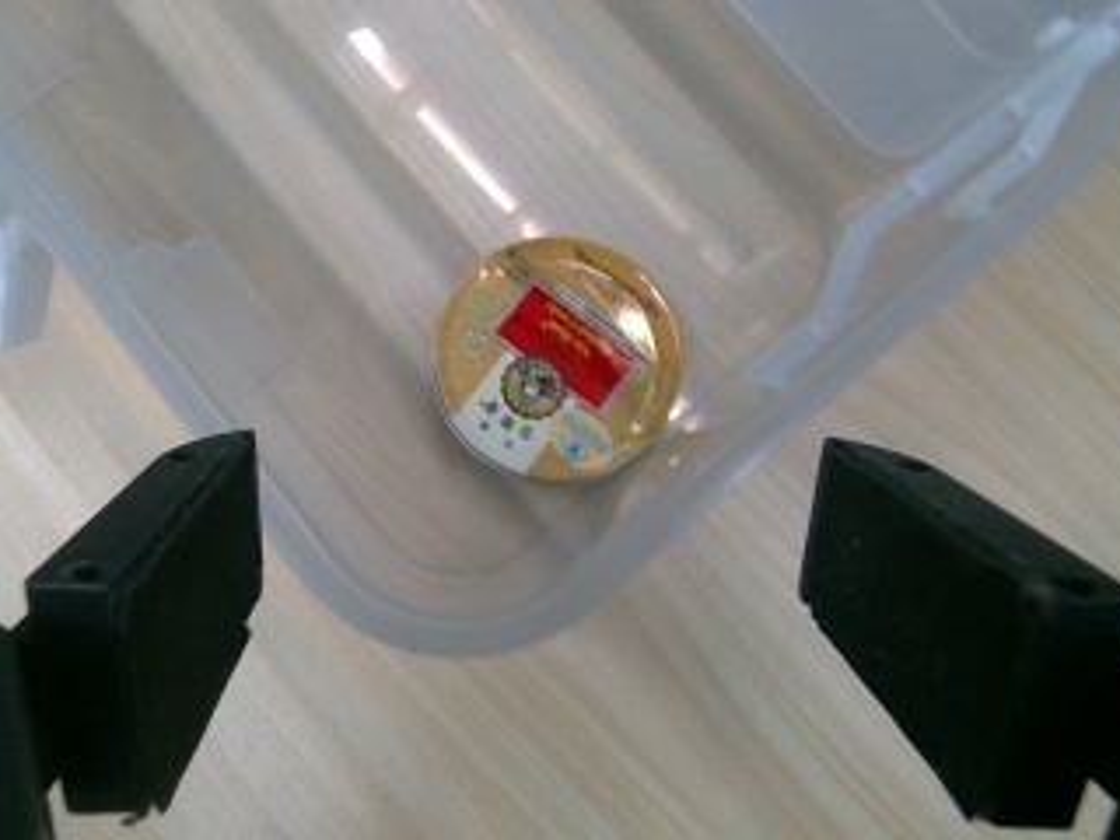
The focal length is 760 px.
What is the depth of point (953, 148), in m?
0.255
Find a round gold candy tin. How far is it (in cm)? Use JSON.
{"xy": [558, 341], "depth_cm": 21.4}
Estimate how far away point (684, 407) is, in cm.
23.9
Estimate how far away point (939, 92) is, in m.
0.257
